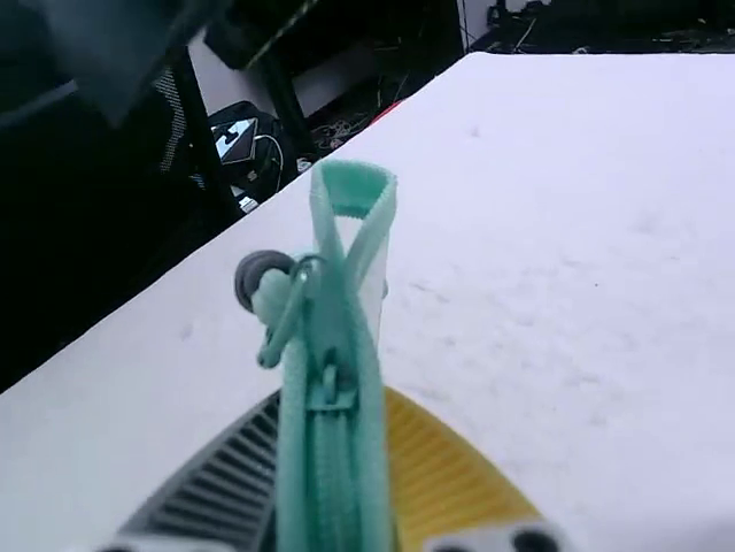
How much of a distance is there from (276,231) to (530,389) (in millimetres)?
293

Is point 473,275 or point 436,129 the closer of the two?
point 473,275

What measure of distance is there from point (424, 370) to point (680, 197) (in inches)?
9.12

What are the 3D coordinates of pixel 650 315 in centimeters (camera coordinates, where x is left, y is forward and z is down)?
(-17.1, 31.5, 2.4)

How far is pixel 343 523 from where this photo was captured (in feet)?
0.304

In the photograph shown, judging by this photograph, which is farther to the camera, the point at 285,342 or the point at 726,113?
the point at 726,113

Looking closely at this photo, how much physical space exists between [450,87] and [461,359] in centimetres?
41.4

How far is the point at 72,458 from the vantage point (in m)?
0.367

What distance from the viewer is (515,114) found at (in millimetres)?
544

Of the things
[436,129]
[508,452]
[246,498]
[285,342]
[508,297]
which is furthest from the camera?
[436,129]

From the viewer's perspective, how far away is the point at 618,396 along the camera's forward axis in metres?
0.284

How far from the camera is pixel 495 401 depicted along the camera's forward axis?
0.304 meters

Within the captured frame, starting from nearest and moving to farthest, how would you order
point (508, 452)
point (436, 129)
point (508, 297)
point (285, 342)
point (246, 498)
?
1. point (246, 498)
2. point (285, 342)
3. point (508, 452)
4. point (508, 297)
5. point (436, 129)

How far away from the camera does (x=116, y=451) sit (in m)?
0.360

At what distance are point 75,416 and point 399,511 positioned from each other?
0.387 meters

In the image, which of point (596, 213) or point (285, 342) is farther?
point (596, 213)

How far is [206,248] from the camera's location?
512 mm

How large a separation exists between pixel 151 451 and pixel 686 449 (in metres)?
0.319

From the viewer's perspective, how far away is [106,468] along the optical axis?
35.2cm

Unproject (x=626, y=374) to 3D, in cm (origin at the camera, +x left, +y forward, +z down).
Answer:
(-14.5, 29.2, 5.5)

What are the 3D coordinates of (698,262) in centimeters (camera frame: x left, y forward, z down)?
(-21.2, 33.4, -0.8)

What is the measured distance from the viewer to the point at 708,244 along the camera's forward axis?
343 mm

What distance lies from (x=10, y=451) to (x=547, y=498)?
0.380 metres
